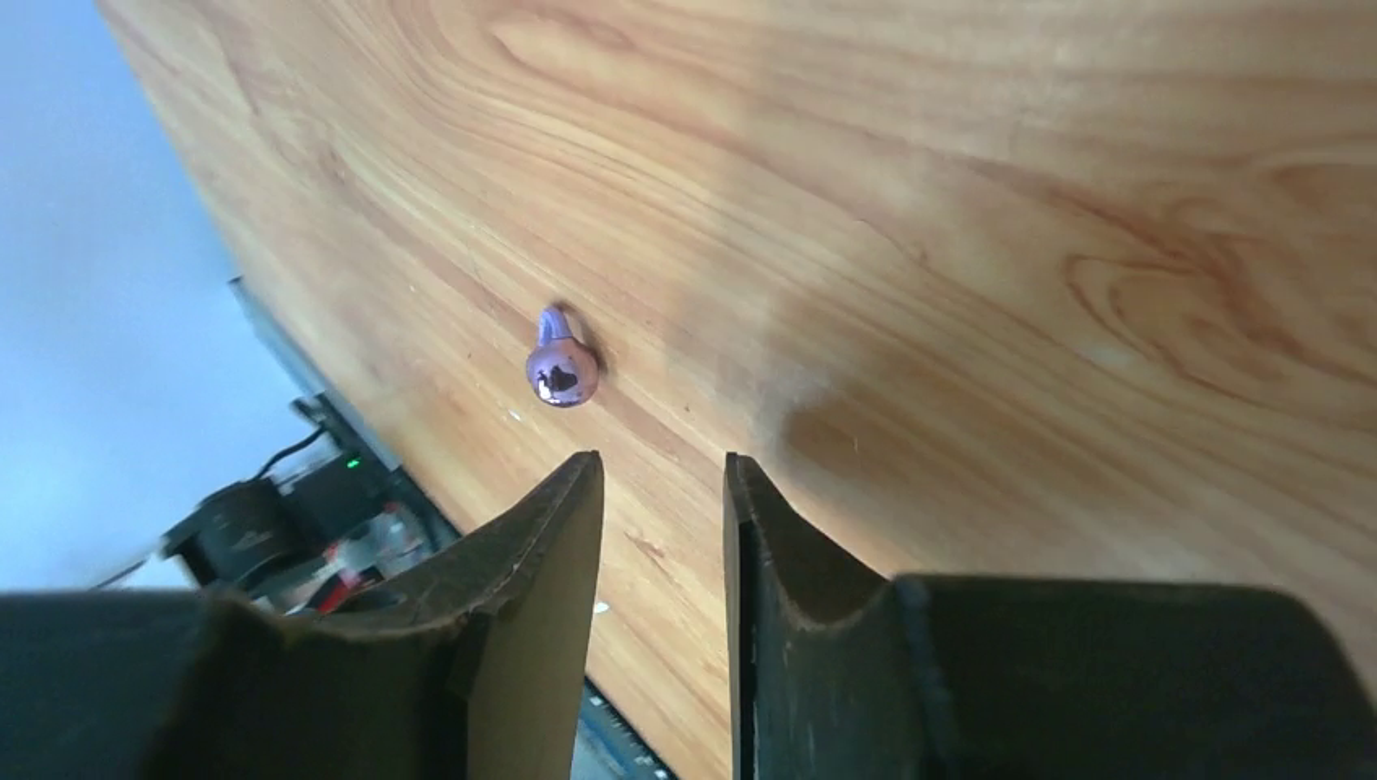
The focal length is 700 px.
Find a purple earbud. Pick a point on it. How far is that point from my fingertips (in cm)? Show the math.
Where the fingertips would meet: pixel (653, 470), depth: about 14.9 cm
Purple earbud: pixel (561, 364), depth: about 18.5 cm
Ahead = object depth - fingertip depth = 18.5 - 14.9 = 3.6 cm
Right of the fingertips: about -2.6 cm
Down from the fingertips: about -2.4 cm
Distance = sqrt(ahead^2 + right^2 + down^2) = sqrt(3.6^2 + (-2.6)^2 + (-2.4)^2) = 5.0 cm
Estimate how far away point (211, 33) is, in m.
0.312
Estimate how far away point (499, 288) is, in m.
0.216
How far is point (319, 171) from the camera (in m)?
0.296
